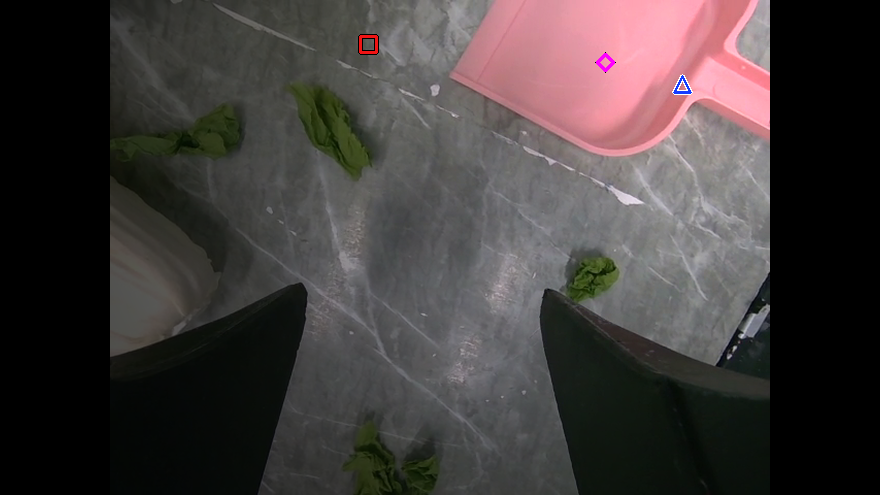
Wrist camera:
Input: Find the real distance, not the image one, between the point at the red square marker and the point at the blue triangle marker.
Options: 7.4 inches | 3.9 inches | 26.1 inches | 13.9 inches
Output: 7.4 inches
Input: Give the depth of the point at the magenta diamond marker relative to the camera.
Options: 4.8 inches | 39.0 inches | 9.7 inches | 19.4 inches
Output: 9.7 inches
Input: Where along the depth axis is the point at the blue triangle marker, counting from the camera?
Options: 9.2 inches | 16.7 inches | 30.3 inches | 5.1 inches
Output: 9.2 inches
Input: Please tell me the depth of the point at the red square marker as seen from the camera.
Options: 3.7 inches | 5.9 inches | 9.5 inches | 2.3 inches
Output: 9.5 inches
